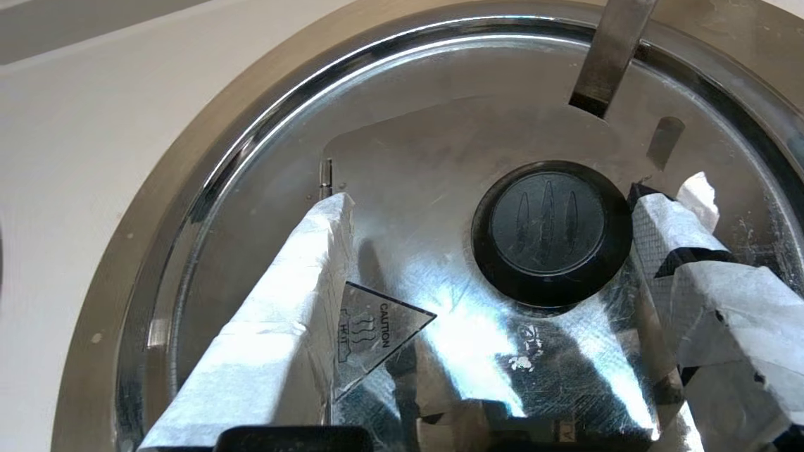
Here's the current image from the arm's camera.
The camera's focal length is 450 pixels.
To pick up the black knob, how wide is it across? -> approximately 3.1 centimetres
